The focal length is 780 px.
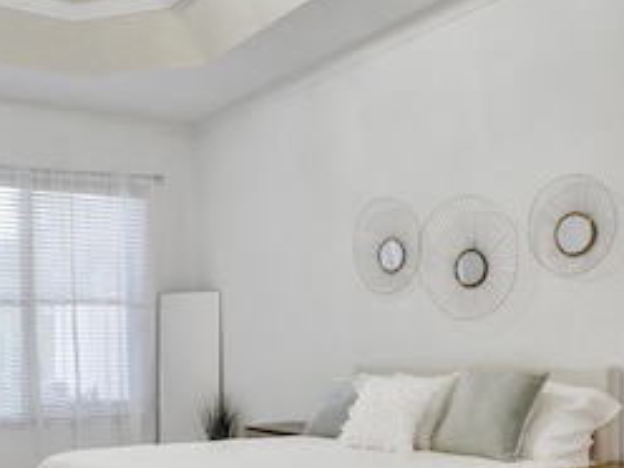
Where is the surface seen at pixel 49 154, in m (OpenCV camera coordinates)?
(-1.96, -0.60, 5.66)

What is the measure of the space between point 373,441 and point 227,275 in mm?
2592

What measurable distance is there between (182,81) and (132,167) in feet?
3.51

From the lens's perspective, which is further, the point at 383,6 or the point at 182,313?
the point at 182,313

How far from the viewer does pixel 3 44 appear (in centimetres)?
462

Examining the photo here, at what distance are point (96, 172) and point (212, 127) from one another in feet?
3.33

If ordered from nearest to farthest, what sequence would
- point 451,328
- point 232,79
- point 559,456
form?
point 559,456
point 451,328
point 232,79

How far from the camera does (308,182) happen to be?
17.6ft

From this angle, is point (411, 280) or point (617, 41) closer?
point (617, 41)

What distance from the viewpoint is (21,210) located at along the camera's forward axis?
214 inches

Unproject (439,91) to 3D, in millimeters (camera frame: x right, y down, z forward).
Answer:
(637, -745, 4585)

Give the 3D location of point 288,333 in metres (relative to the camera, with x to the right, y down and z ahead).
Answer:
(-0.18, 0.68, 5.39)

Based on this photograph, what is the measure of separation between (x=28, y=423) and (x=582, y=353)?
362cm

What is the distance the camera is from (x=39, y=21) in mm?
4633

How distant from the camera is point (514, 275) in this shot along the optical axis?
412cm

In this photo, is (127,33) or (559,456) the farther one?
(127,33)

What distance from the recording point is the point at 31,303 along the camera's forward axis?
5360 millimetres

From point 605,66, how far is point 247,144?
2693 millimetres

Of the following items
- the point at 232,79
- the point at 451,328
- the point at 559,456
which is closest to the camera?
the point at 559,456

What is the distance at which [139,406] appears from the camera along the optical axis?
5846 mm

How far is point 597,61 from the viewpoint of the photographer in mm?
3928

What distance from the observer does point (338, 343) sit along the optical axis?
4996 millimetres

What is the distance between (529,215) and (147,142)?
3240 mm
